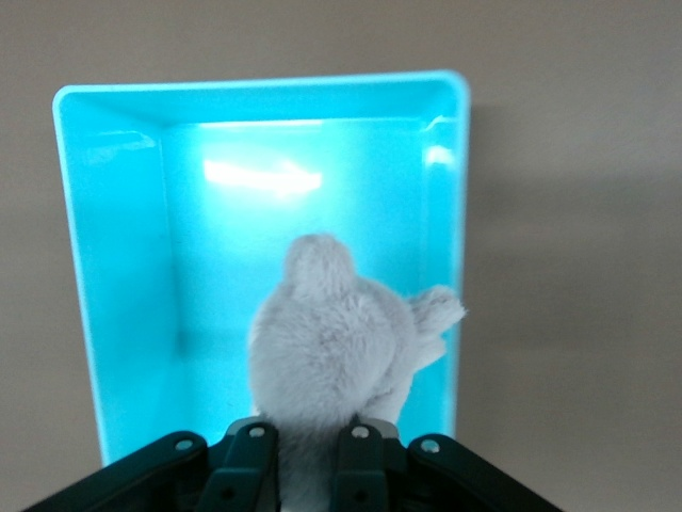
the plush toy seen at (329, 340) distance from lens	13.3 centimeters
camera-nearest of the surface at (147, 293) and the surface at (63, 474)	the surface at (147, 293)
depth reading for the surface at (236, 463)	10.1 centimeters
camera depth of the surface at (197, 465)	10.8 centimeters
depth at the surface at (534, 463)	37.0 centimeters
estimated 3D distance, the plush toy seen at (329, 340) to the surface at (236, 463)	4.6 centimeters
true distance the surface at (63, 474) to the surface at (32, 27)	41.8 centimeters
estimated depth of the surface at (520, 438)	36.6 centimeters
